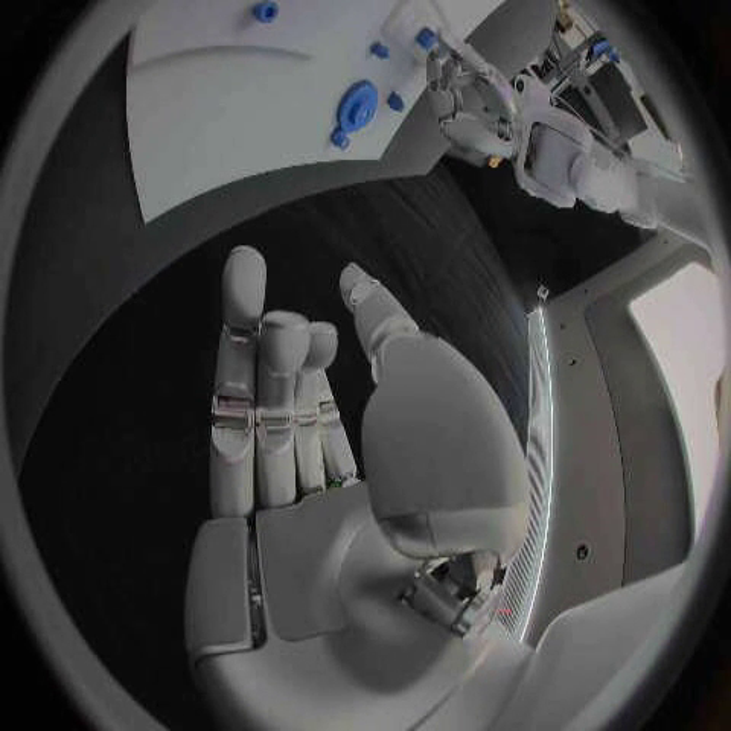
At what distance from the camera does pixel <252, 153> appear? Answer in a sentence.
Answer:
The distance from the camera to pixel <252, 153> is 14.9cm.
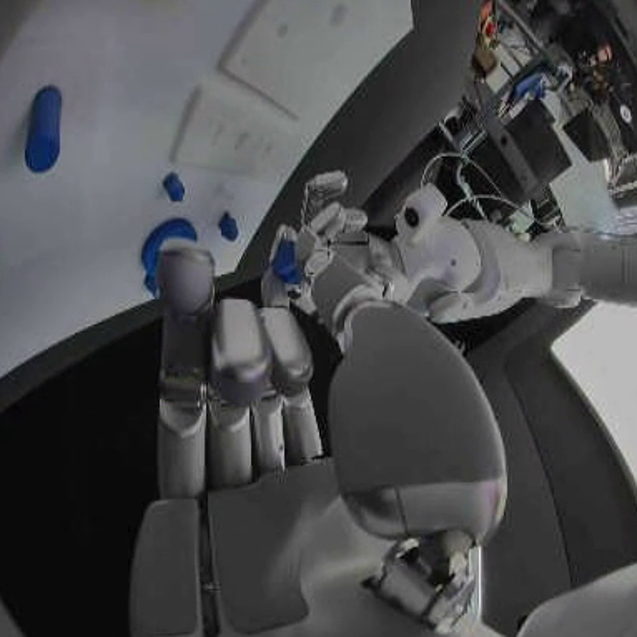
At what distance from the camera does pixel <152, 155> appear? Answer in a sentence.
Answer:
The distance from the camera to pixel <152, 155> is 12.0cm.
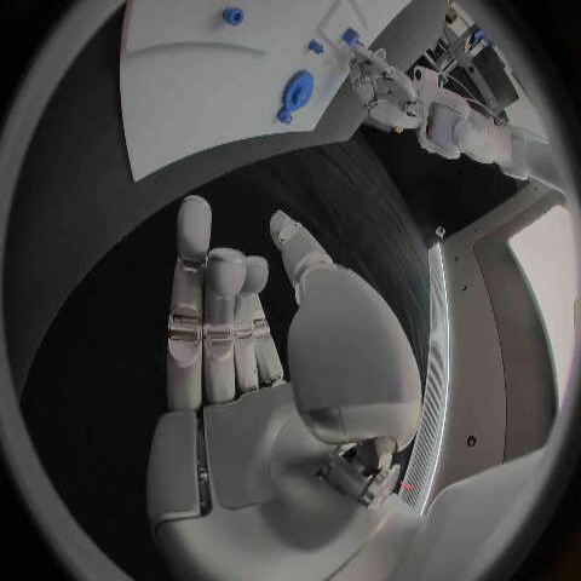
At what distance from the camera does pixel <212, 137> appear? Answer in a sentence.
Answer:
The distance from the camera to pixel <212, 137> is 16.8cm.
